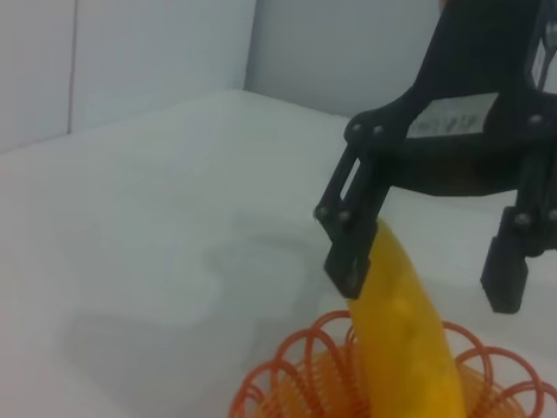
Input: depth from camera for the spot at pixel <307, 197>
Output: 0.624 m
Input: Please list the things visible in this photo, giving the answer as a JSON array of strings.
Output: ["robot gripper", "yellow banana-like object", "orange basket", "white surface"]
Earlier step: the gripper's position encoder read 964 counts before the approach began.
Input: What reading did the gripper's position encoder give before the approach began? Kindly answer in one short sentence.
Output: The position encoder read 964 counts.
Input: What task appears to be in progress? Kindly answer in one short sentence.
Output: The gripper appears to be either placing a yellow object into a basket or picking it up from there.
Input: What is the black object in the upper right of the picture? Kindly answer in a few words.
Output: A black robot gripper.
